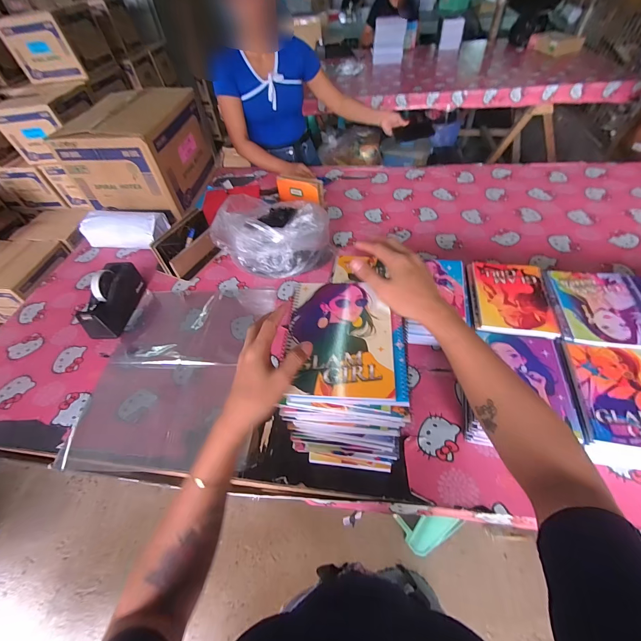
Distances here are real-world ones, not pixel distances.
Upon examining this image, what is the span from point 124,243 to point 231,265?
401 millimetres

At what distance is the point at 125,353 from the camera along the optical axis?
847mm

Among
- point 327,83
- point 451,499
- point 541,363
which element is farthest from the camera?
point 327,83

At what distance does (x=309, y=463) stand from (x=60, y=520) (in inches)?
60.11

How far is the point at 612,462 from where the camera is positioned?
0.56 m

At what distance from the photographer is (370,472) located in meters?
0.58

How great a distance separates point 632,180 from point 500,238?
0.66m

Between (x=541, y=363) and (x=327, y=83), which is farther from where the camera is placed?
(x=327, y=83)

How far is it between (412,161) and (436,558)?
93.52 inches

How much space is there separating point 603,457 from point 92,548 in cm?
179.2

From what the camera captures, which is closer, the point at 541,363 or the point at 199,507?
the point at 199,507

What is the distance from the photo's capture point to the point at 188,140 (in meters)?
1.18

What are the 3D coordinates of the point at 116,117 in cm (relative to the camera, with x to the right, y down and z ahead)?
(-67.4, -67.2, 104.0)

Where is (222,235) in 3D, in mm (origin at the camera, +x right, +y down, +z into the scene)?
(-267, -231, 857)

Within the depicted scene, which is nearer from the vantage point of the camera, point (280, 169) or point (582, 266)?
point (582, 266)

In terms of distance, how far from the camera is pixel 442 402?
65.3 centimetres

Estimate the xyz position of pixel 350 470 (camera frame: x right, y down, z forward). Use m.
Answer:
(0.055, 0.278, 0.582)

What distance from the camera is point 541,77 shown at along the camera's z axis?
2.00 m

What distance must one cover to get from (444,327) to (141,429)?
25.73 inches

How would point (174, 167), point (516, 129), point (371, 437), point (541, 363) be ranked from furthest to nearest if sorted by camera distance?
point (516, 129), point (174, 167), point (541, 363), point (371, 437)

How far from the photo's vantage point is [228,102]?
1.24 meters

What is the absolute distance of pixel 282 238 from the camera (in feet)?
2.66

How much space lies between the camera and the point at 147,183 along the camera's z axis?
1.05 m
